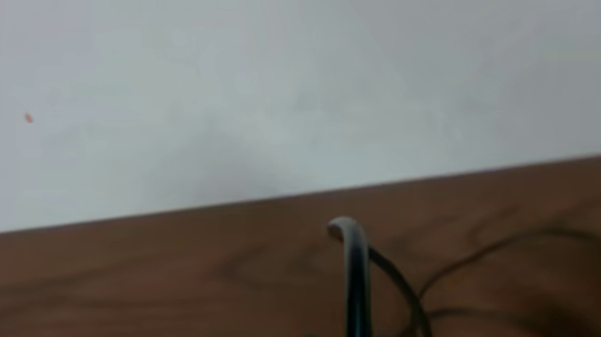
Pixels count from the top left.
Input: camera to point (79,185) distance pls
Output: Estimated at 61.9 cm.
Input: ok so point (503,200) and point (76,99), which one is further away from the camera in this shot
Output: Point (503,200) is deeper.
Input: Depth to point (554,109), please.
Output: 59.9 cm, roughly.
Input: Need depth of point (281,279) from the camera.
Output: Looks like 57.9 cm.
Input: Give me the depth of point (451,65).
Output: That's 53.8 cm.
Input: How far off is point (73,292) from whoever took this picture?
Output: Estimated at 59.5 cm.
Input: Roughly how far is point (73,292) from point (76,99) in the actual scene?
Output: About 21.8 cm, straight-line.
